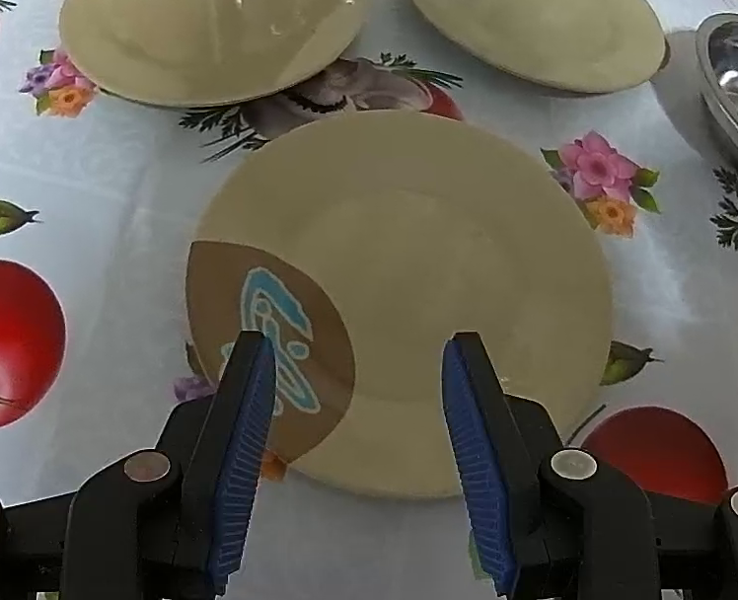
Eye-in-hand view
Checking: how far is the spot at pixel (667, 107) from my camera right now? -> Around 27.9 centimeters
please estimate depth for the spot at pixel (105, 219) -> Around 21.5 centimeters
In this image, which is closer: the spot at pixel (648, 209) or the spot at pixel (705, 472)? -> The spot at pixel (705, 472)
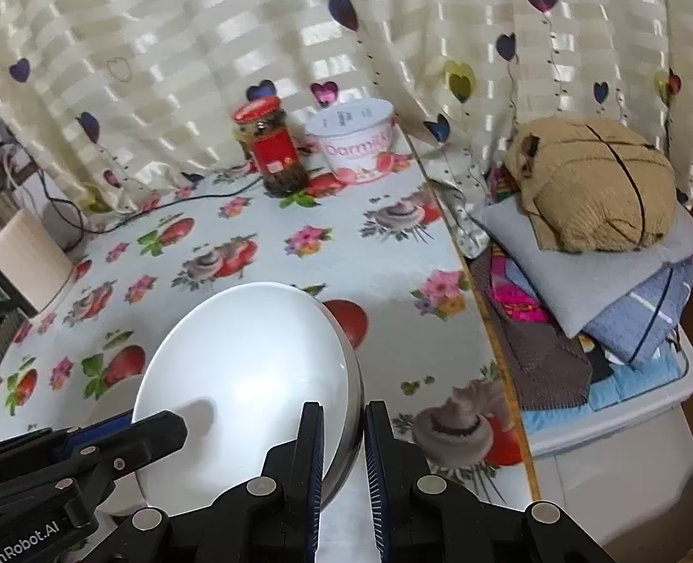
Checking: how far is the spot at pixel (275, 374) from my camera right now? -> Around 17.1 centimeters
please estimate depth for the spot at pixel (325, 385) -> Around 15.4 centimeters
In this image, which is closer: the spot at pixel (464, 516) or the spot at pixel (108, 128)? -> The spot at pixel (464, 516)
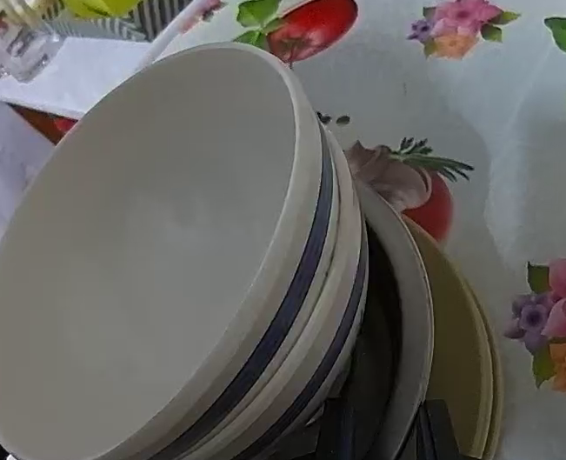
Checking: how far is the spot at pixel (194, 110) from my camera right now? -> Around 15.4 centimeters
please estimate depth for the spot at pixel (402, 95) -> Around 25.4 centimeters
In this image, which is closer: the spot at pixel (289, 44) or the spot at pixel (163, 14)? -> The spot at pixel (289, 44)
